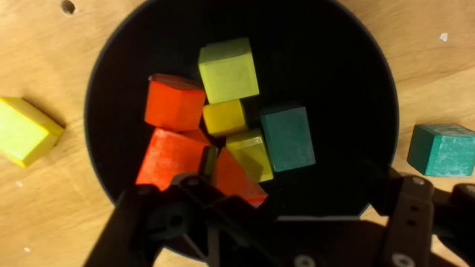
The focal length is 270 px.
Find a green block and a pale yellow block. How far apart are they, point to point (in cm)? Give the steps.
Green block: pixel (441, 157), depth ≈ 19.4 cm
Pale yellow block: pixel (30, 132), depth ≈ 19.0 cm
Offset in the image plane ≈ 28.9 cm
Depth offset = 19.4 − 19.0 = 0.4 cm
Distance = √(offset in the image plane² + depth offset²) = √(28.9² + 0.4²) = 28.9 cm
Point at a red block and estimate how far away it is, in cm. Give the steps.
Position in the image: (175, 100)
Edge pixels: (147, 97), (201, 109)
Apparent size = √((201 − 147)² + (109 − 97)²) = 55 px
Actual size ≈ 3.5 cm
Depth = focal length × actual size ÷ apparent size = 270 × 3.5 ÷ 55 = 17.2 cm
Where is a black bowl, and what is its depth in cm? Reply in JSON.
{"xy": [322, 69], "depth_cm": 18.0}
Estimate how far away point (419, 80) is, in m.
0.20
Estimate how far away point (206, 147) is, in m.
0.15
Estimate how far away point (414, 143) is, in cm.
21.2
